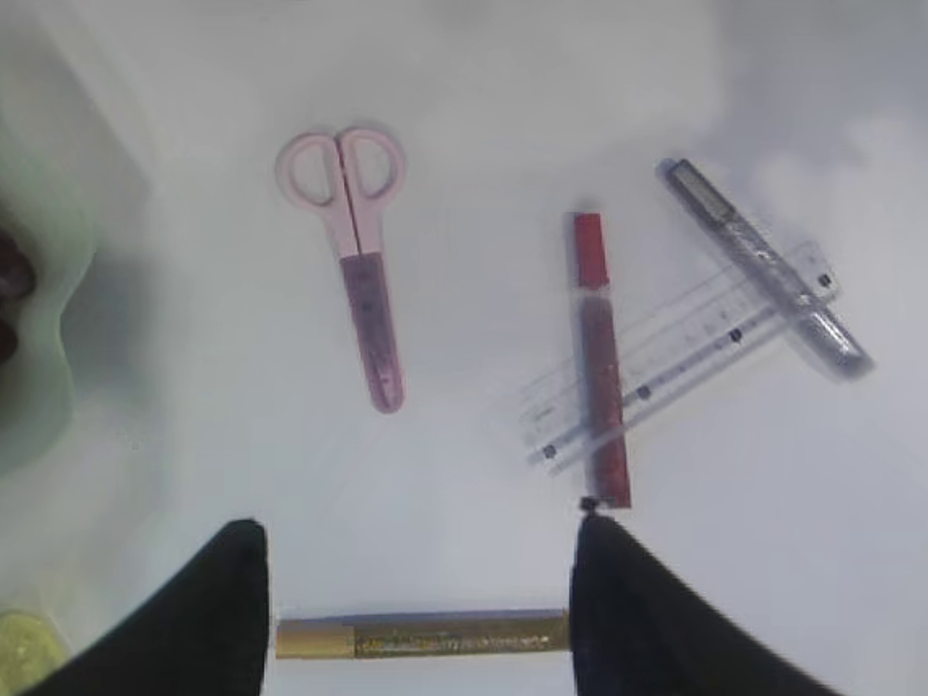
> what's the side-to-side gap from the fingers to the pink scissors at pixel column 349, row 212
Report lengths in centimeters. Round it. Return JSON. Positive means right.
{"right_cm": -3}
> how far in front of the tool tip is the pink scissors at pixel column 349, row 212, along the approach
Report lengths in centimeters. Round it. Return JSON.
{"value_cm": 25}
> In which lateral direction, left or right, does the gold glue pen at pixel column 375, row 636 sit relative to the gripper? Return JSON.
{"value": "left"}
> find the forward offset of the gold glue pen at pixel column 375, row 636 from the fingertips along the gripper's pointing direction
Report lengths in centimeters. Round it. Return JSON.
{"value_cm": 17}
